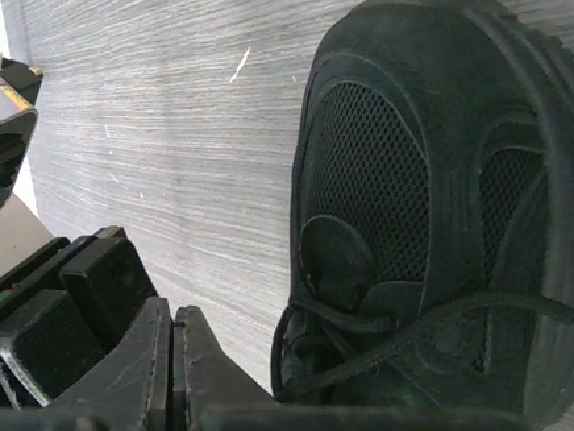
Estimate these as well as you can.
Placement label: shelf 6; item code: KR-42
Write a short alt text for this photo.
Dark shoe on a grey wood-grain surface

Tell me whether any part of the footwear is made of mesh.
Yes, it has mesh panels.

What is the distance between the camera and the shoe at <452, 194>?
Approx. 15.6 cm

Is the surface at <452, 302> located more distant from the camera compared to the surface at <273, 24>? Return a boolean.
False

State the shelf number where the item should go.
Shelf 6

Camera-to-surface at <519, 376> range?
Approx. 17.0 cm

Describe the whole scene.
A dark shoe with mesh panels and a loose lace fills the right side of the view, resting on a grey surface with a streaky wood-like grain. Black gripper parts reach in from the lower left, and a few small pale marks show on the surface.

